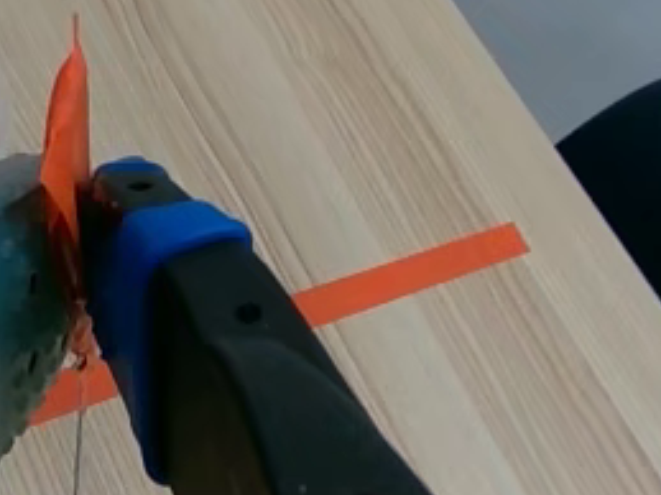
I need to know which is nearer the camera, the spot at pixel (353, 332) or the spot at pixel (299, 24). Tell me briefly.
Going with the spot at pixel (353, 332).

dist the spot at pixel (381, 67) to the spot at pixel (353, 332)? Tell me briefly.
Close to 0.181 m.

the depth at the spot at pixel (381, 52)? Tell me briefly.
About 0.616 m.

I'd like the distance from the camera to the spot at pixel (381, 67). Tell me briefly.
0.610 m, roughly.

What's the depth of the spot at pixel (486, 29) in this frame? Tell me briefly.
Looks like 1.194 m.

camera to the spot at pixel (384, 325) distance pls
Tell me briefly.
About 0.523 m from the camera.

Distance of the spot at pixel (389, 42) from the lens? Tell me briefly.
Somewhere near 0.623 m.

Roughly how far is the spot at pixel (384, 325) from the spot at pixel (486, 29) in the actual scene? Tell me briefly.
About 0.749 m, straight-line.

